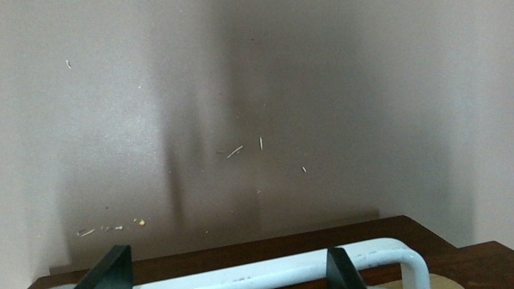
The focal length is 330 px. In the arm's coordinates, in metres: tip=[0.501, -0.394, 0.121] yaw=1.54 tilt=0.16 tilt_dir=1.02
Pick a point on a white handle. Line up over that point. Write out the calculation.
White handle: pixel (274, 278)
Spot straight below the gripper: (216, 176)
Error right in the image ≈ 0.021 m
Error up in the image ≈ -0.007 m
Image right, in the arm's axes = (cos(yaw), sin(yaw)) = (cos(1.54), sin(1.54)) = (0.031, 1.000)
Image up, in the arm's axes = (-sin(yaw), cos(yaw)) = (-1.000, 0.031)
Move = error right · image right + error up · image up = 0.021 · (0.031, 1.000) + (-0.007) · (-1.000, 0.031) = (0.008, 0.021) m
New position = tip + move = (0.501, -0.394) + (0.008, 0.021) = (0.509, -0.373) m
Length of the move = √(0.008² + 0.021²) = 0.022 m
Lined up already (within 0.02 m)? 0.022 ≥ 0.02, so no
